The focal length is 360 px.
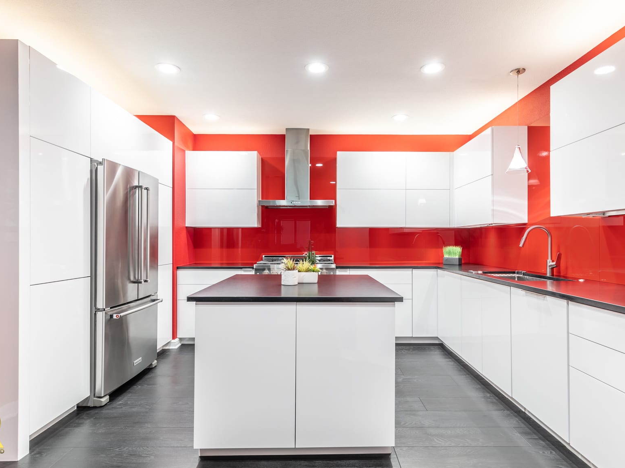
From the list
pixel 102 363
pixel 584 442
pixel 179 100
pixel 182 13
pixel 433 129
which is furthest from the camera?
pixel 433 129

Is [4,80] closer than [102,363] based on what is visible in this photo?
Yes

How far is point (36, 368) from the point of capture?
2112 mm

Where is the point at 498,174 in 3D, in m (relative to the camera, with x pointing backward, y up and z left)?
(-3.45, 0.57, -1.77)

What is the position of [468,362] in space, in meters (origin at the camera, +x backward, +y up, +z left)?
(-3.37, -1.19, -1.45)

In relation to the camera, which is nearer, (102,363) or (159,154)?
(102,363)

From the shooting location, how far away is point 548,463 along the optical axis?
197cm

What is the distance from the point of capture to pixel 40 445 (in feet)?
7.03

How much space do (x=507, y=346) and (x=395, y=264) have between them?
226 centimetres

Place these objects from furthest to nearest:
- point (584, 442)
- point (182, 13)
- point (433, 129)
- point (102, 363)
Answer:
point (433, 129) → point (102, 363) → point (182, 13) → point (584, 442)

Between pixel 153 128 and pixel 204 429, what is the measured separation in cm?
333

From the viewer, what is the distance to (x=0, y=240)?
77.5 inches

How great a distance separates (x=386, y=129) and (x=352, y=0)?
8.81 ft

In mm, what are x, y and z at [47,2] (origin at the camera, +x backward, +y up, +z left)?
(-2153, 1382, 1579)

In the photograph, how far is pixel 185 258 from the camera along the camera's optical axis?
459 cm

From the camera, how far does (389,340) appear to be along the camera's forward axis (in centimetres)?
197

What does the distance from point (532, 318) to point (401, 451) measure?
45.9 inches

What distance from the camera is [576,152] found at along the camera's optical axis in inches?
92.2

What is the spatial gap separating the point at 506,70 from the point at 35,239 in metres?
3.59

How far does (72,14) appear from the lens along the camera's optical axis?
2251mm

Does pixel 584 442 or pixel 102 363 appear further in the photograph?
pixel 102 363

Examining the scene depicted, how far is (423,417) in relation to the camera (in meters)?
2.49

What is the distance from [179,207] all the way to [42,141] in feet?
7.19
